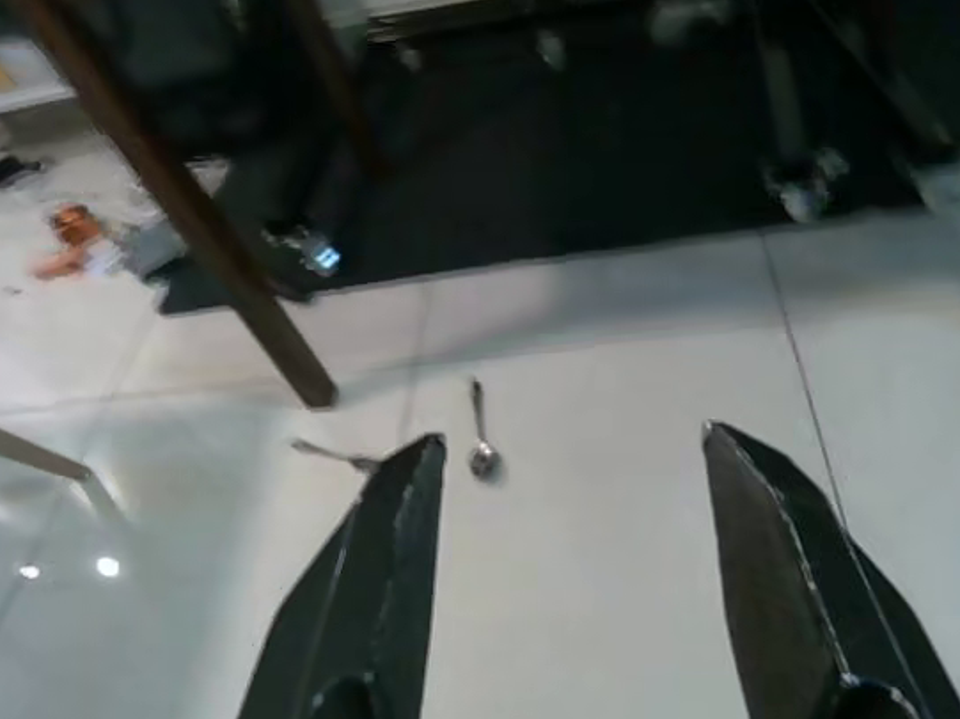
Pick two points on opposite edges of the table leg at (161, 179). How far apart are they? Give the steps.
Real span ~ 4.6 cm
Edges: (149, 189), (183, 164)
Span in the image = sqrt((183 - 149)**2 + (189 - 164)**2) = 42 px
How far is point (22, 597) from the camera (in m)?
0.95
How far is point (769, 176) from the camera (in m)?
1.01
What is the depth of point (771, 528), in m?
0.09
